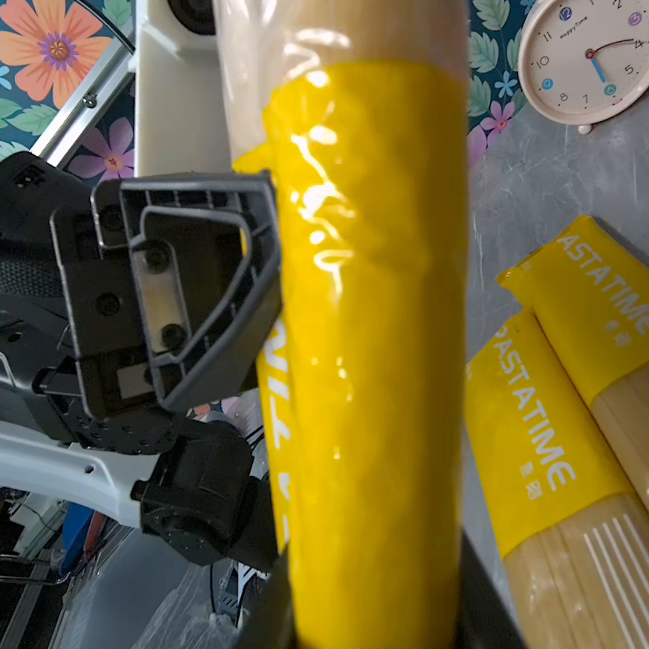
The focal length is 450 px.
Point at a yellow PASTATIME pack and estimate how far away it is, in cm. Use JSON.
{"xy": [546, 461], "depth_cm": 26.6}
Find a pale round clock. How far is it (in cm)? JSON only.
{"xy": [594, 32], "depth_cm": 40.2}
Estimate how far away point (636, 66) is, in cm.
41.3
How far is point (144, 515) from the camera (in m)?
0.327
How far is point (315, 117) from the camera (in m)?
0.053
